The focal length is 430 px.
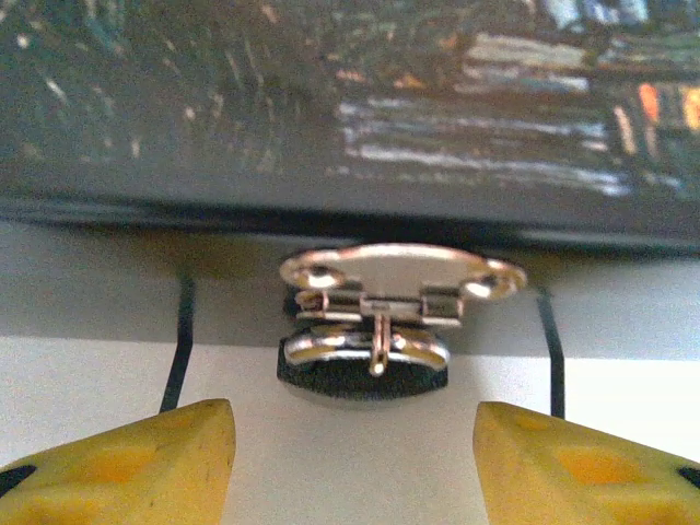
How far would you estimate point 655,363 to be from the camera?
0.119 m

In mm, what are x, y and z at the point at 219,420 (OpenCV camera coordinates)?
(-25, 31, 85)

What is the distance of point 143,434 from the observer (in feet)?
0.244

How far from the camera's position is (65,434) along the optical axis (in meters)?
0.103

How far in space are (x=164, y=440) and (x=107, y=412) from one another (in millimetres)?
44

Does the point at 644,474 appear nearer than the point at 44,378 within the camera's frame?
Yes

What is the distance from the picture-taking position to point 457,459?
0.354 feet

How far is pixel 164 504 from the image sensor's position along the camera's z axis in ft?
0.203

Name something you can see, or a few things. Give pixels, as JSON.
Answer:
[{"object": "metal hasp", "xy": [398, 276]}, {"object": "tiny silvery padlock", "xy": [366, 349]}]

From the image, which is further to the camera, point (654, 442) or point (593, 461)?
point (654, 442)

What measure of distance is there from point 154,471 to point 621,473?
72 millimetres

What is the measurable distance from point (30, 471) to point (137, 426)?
0.017 meters

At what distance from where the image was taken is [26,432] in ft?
0.338

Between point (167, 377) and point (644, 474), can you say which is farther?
point (167, 377)

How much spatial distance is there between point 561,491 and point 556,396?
0.062 meters

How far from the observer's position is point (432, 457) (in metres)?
0.108

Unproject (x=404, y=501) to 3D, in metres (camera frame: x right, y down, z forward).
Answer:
(0.014, 0.057, 0.104)

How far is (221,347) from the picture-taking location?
113 millimetres
